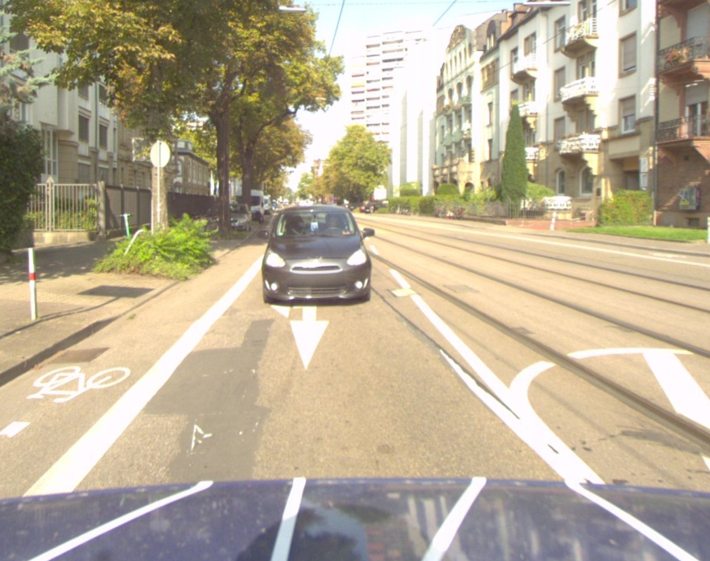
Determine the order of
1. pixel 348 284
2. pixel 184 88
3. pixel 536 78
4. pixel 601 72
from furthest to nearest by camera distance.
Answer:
pixel 536 78 → pixel 601 72 → pixel 184 88 → pixel 348 284

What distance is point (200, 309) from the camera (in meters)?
8.45

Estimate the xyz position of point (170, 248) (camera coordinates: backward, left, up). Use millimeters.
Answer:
(-11244, 4090, 696)

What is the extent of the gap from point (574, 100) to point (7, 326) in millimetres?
35219

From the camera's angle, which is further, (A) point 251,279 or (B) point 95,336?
(A) point 251,279

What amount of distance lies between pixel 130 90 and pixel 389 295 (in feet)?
61.4

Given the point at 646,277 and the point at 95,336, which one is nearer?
the point at 95,336

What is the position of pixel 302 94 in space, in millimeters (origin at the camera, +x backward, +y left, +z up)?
(-28591, 3091, 10450)

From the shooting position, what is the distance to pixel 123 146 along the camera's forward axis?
38.8 m

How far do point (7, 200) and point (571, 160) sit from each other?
3360 centimetres

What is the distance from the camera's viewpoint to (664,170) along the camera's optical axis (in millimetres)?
28570

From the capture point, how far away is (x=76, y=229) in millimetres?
18626

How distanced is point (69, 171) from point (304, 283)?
1088 inches

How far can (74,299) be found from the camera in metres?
8.76

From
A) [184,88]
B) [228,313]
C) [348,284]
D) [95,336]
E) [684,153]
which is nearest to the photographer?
[95,336]

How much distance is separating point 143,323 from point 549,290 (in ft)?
22.9

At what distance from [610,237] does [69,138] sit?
2844 cm

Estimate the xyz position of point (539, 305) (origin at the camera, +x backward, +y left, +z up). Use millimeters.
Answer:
(-8595, -2753, -334)

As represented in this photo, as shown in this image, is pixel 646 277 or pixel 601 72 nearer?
pixel 646 277

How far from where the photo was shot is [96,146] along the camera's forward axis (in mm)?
32567

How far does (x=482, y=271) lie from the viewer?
40.7 ft

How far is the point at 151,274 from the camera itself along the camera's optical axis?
10.8 metres

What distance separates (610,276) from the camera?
466 inches
